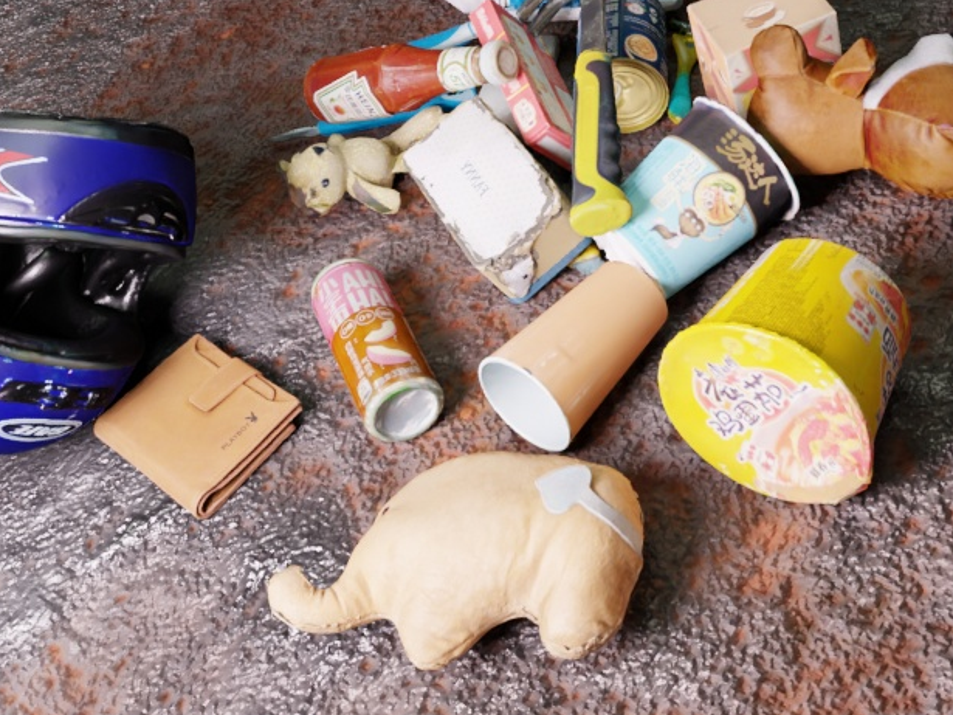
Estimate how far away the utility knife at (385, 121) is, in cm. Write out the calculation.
Edges: (271, 141), (474, 96)
Physical span across the line of sight ≈ 18.1 cm
Apparent span = √((474 − 271)² + (141 − 96)²) = 208 px
Focal length ≈ 1420 px
Depth = focal length × physical span ÷ apparent span = 1420 × 18.1 ÷ 208 = 123.6 cm
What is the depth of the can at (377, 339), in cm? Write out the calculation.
Edges: (331, 264), (417, 436)
Physical span across the line of sight ≈ 13.8 cm
Apparent span = √((417 − 331)² + (436 − 264)²) = 192 px
Depth = focal length × physical span ÷ apparent span = 1420 × 13.8 ÷ 192 = 102.1 cm
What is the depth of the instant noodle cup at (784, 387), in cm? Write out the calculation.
Edges: (787, 238), (789, 502)
Physical span across the line of sight ≈ 16.1 cm
Apparent span = √((789 − 787)² + (502 − 238)²) = 264 px
Depth = focal length × physical span ÷ apparent span = 1420 × 16.1 ÷ 264 = 86.6 cm
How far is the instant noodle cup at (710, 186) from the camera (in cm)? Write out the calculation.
Edges: (739, 115), (610, 260)
Physical span across the line of sight ≈ 13.8 cm
Apparent span = √((739 − 610)² + (260 − 115)²) = 194 px
Depth = focal length × physical span ÷ apparent span = 1420 × 13.8 ÷ 194 = 101.0 cm
